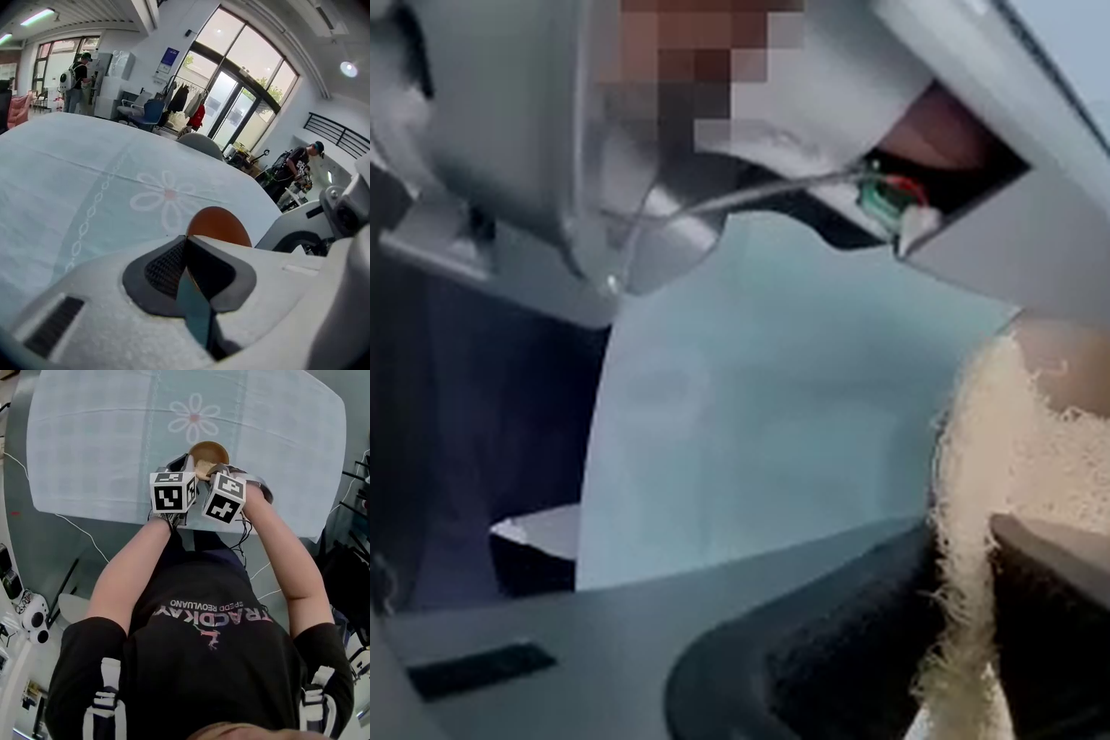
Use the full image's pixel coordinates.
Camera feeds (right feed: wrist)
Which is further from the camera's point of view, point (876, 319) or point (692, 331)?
point (692, 331)

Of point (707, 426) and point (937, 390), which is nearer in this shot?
point (937, 390)

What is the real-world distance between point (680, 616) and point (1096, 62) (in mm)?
338

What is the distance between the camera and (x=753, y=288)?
0.732 feet

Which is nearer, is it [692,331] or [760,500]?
[760,500]

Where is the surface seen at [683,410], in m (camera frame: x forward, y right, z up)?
(0.221, -0.025, -0.018)

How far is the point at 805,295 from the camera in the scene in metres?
0.207

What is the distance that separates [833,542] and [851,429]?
0.138 feet

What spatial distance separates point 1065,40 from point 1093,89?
5.0 cm

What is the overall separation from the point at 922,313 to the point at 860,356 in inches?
1.19

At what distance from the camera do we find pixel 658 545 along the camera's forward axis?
0.207 meters

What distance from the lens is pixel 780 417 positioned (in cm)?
19.4

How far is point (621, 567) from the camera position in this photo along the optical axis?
0.214 meters

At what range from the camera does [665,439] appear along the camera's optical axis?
22.2 centimetres

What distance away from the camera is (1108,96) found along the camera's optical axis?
15.3 cm

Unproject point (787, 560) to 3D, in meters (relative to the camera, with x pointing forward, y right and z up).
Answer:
(0.175, 0.014, -0.071)

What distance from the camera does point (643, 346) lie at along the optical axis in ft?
0.813
